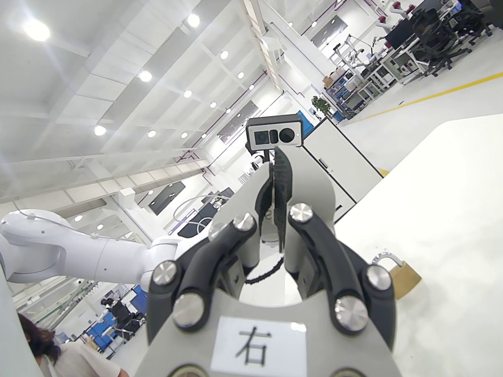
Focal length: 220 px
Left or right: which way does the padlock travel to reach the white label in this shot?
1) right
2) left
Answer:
2)
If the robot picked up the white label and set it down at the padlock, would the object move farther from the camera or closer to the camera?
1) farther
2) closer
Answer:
1)
